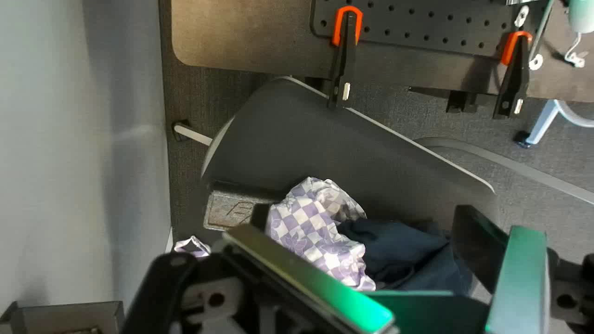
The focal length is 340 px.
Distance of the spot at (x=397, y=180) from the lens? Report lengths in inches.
17.4
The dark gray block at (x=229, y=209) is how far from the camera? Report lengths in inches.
15.6
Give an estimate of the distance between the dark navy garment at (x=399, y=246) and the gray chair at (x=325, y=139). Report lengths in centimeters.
15.5
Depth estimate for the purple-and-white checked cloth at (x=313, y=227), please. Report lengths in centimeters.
39.2
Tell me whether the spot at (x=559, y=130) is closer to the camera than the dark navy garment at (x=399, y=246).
no
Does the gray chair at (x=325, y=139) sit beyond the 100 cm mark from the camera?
no
